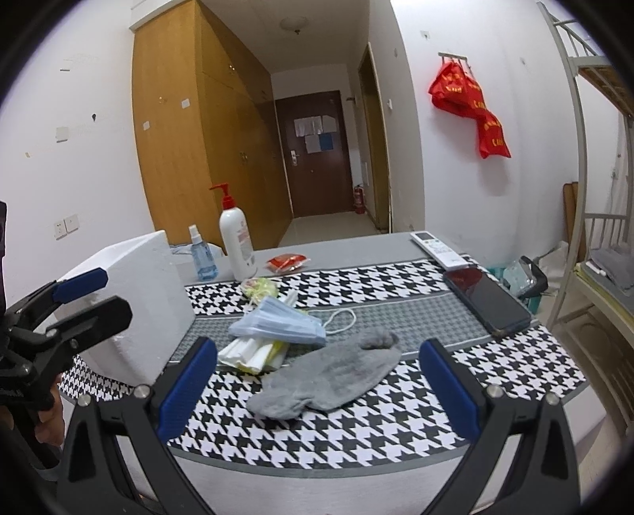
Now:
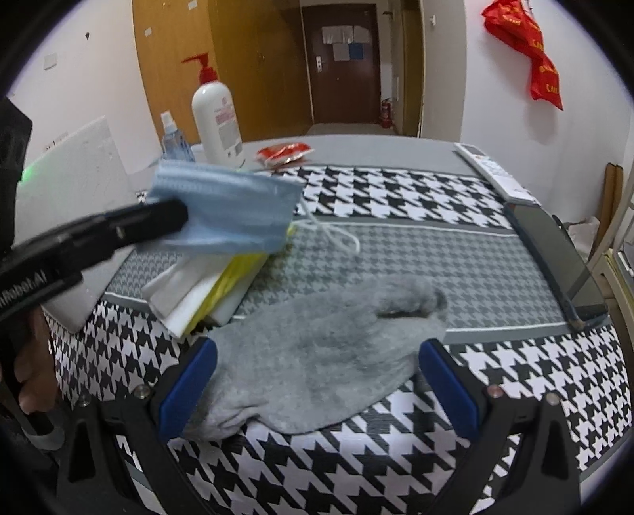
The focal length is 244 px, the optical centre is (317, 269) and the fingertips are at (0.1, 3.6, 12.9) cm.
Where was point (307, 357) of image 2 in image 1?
[329, 375]
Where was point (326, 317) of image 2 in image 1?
[336, 354]
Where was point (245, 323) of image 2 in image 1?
[292, 365]
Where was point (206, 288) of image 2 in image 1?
[265, 350]
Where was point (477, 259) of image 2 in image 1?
[421, 314]
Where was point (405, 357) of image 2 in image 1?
[380, 366]
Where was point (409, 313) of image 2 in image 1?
[378, 347]
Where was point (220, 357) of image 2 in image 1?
[282, 382]
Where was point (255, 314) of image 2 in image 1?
[297, 360]
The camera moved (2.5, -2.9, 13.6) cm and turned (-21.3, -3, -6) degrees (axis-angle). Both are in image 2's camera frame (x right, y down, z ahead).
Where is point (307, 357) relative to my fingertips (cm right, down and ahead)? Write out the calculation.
Match in image 1: (329, 375)
Lens distortion: too large to triangulate
Depth ≈ 12.6 cm
Right of the camera ≈ -0.6 cm
Down from the camera ≈ 4.8 cm
From the fingertips = (right, down, depth) − fingertips = (-0.6, 4.8, 12.6) − (0.1, 3.6, 12.9) = (-0.7, 1.2, -0.3) cm
Between the fingers? yes
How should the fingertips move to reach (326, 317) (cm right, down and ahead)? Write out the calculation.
Match in image 1: (336, 354)
Lens distortion: too large to triangulate
Depth ≈ 13.1 cm
Right of the camera = (x − centre x) × depth ÷ focal length = (326 − 317) × 13.1 ÷ 244 = 0.5 cm
Down from the camera = (y − centre y) × depth ÷ focal length = (317 − 269) × 13.1 ÷ 244 = 2.6 cm
From the fingertips = (right, down, depth) − fingertips = (0.5, 2.6, 13.1) − (0.1, 3.6, 12.9) = (0.4, -1.0, 0.2) cm
Between the fingers? yes
